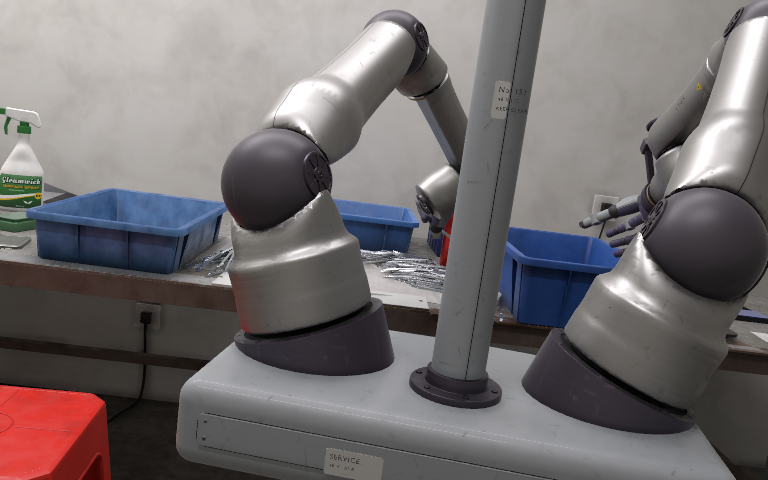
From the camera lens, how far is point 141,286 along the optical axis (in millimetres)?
1398

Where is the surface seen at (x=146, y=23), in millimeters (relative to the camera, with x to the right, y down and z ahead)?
(-749, -683, 2217)

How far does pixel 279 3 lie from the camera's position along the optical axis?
2216 millimetres

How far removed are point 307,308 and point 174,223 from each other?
1255mm

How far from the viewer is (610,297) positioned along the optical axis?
0.657 meters

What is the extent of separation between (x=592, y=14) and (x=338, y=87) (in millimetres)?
1726

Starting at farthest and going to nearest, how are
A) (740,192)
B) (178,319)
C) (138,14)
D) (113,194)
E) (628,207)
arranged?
1. (178,319)
2. (138,14)
3. (113,194)
4. (628,207)
5. (740,192)

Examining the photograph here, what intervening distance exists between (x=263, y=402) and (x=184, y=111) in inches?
72.09

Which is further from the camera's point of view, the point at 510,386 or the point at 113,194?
the point at 113,194

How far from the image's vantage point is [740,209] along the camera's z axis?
2.073 ft

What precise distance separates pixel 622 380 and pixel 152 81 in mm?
1978

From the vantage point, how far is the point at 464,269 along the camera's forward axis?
2.083ft

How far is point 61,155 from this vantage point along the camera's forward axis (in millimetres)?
2282

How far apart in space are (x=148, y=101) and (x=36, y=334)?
88.4cm

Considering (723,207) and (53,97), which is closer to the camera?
(723,207)

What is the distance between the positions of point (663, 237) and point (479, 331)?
0.190 m

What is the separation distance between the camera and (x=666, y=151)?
3.681ft

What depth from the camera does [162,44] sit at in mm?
2229

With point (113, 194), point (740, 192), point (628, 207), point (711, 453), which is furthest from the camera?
point (113, 194)

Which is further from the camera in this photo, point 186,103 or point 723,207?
point 186,103

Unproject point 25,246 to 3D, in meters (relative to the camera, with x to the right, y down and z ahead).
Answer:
(-0.771, 0.014, 1.511)

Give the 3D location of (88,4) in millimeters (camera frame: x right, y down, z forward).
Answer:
(-926, -738, 2202)

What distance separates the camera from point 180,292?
1.402 m
